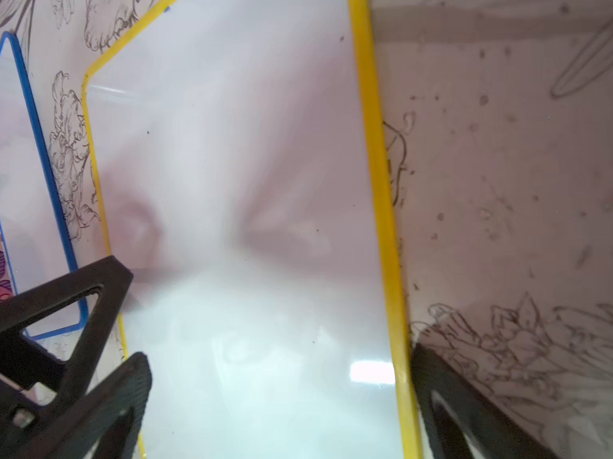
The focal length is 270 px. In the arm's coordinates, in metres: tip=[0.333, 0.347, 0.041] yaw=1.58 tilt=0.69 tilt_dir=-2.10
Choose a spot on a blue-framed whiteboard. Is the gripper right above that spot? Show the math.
Blue-framed whiteboard: at (12, 140)
Spot straight below the gripper: (320, 331)
Gap right in the picture: about -0.391 m
Gap up in the picture: about 0.098 m
Picture right, in the arm's axes = (cos(yaw), sin(yaw)) = (cos(1.58), sin(1.58)) = (-0.009, 1.000)
Picture up, in the arm's axes = (-sin(yaw), cos(yaw)) = (-1.000, -0.009)
Move = gap right * picture right + gap up * picture up = -0.391 * (-0.009, 1.000) + 0.098 * (-1.000, -0.009) = (-0.094, -0.392) m
Target = tip + move = (0.333, 0.347) + (-0.094, -0.392) = (0.239, -0.045) m
Length of the move = sqrt((-0.094)^2 + (-0.392)^2) = 0.403 m
Lined up (within 0.02 m)? 0.403 >= 0.02, so no
